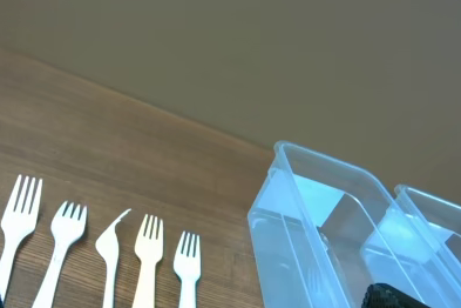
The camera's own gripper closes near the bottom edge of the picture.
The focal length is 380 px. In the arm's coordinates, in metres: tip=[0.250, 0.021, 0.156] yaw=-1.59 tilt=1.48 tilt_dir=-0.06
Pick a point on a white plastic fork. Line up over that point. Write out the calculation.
White plastic fork: pixel (19, 216)
Going straight down, the gripper lands: below the image
Gap right in the image: about -0.087 m
Gap up in the image: about 0.189 m
Image right, in the arm's axes = (cos(yaw), sin(yaw)) = (cos(-1.59), sin(-1.59)) = (-0.019, -1.000)
Image up, in the arm's axes = (-sin(yaw), cos(yaw)) = (1.000, -0.019)
Move = gap right * image right + gap up * image up = -0.087 * (-0.019, -1.000) + 0.189 * (1.000, -0.019) = (0.191, 0.083) m
New position = tip + move = (0.250, 0.021) + (0.191, 0.083) = (0.441, 0.104) m
Distance to move = sqrt(0.191^2 + 0.083^2) = 0.208 m
Lined up before the move (within 0.02 m)? 0.208 >= 0.02, so no
